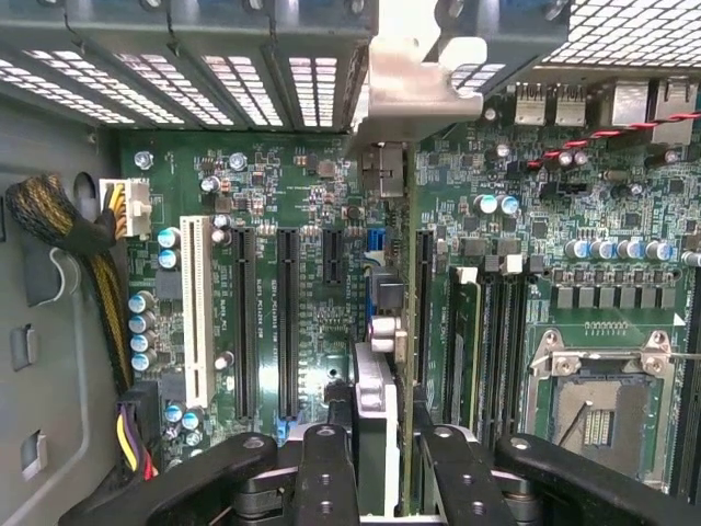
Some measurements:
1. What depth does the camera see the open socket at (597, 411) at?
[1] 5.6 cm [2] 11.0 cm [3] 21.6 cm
3
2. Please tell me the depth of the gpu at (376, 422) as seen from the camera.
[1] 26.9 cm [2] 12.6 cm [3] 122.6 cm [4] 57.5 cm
2
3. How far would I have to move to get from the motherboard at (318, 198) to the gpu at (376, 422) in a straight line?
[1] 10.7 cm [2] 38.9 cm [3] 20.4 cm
1
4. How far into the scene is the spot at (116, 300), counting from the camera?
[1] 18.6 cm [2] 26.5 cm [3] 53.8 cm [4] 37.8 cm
1
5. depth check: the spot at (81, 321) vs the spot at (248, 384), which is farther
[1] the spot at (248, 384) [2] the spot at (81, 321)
1
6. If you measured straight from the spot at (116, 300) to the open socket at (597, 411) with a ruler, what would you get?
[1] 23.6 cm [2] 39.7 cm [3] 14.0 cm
1
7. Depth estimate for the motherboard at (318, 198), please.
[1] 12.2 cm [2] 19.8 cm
2
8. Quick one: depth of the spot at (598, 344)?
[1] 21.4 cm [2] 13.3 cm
1
